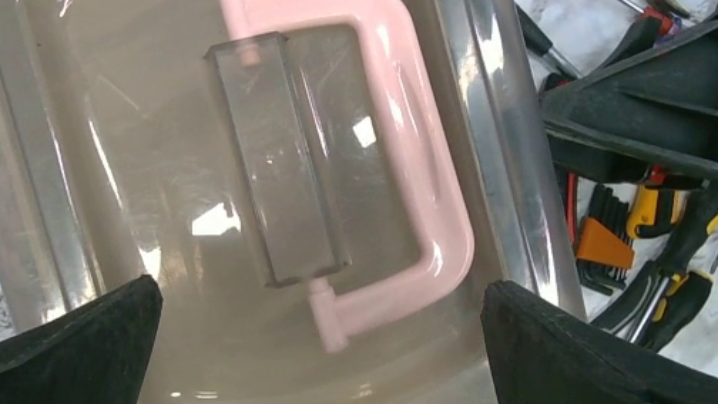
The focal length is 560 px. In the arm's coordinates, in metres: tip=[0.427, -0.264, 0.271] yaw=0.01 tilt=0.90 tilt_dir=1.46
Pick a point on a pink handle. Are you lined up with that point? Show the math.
Pink handle: pixel (412, 131)
Going straight down, the gripper lands at: (312, 281)
Gap right in the picture ≈ 0.033 m
Gap up in the picture ≈ 0.050 m
Picture right, in the arm's axes = (cos(yaw), sin(yaw)) = (cos(0.01), sin(0.01)) = (1.000, 0.010)
Picture up, in the arm's axes = (-sin(yaw), cos(yaw)) = (-0.010, 1.000)
Move = gap right × picture right + gap up × picture up = 0.033 × (1.000, 0.010) + 0.050 × (-0.010, 1.000) = (0.033, 0.050) m
New position = tip + move = (0.427, -0.264) + (0.033, 0.050) = (0.460, -0.214) m
Distance to move = √(0.033² + 0.050²) = 0.060 m
Lined up (within 0.02 m)? 0.060 ≥ 0.02, so no
